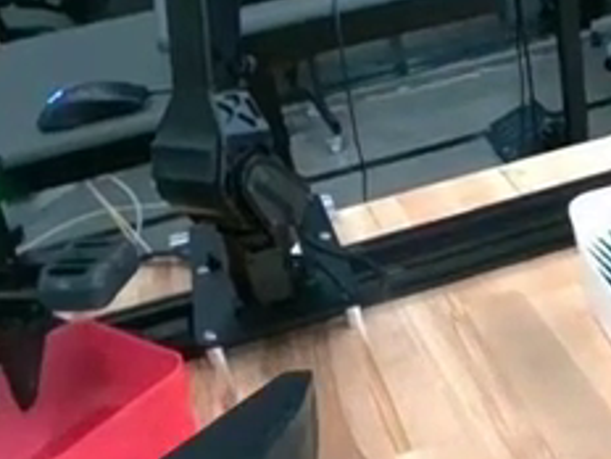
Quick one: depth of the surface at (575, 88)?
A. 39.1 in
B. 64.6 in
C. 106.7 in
C.
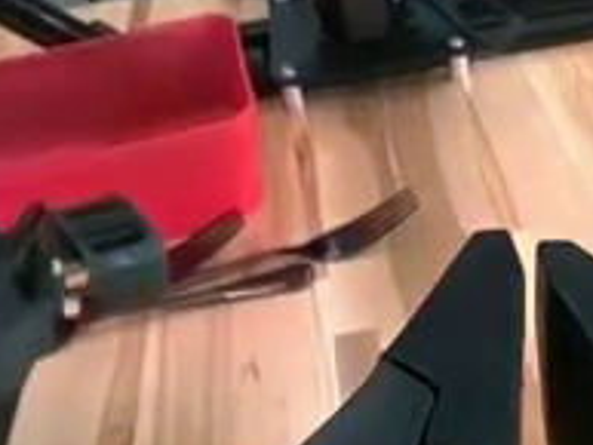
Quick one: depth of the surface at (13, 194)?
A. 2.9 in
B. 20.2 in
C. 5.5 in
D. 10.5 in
B.
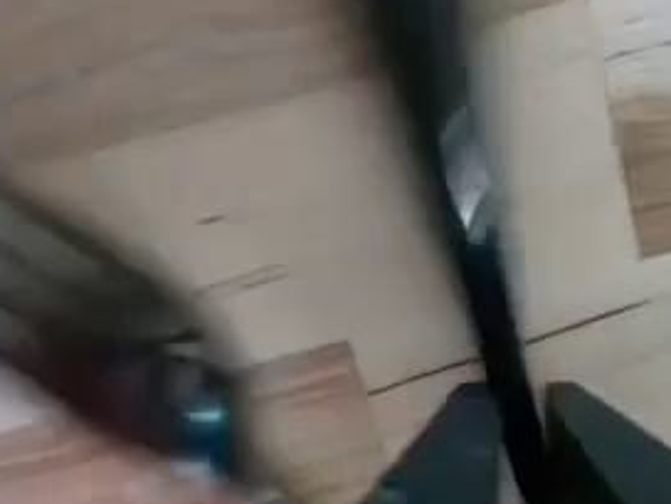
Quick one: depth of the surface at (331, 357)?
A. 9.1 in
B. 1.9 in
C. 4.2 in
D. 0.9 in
C.
